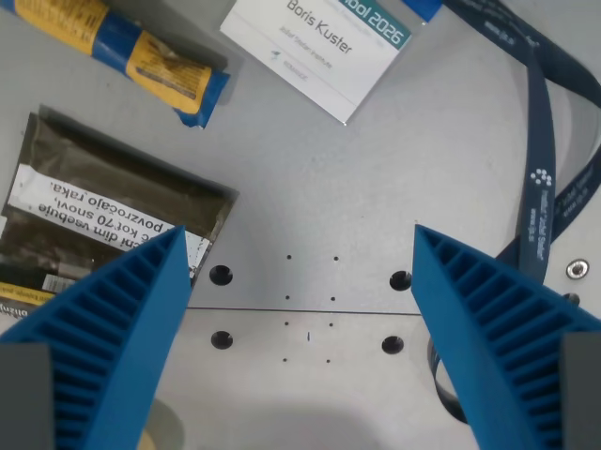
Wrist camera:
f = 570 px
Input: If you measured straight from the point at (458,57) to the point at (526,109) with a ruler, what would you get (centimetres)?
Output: 6.0
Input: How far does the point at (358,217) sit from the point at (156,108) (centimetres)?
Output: 16.2
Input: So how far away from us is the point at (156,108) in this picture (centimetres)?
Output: 38.5
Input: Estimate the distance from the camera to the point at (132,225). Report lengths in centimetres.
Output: 41.5
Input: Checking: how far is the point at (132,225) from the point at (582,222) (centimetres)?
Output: 32.9
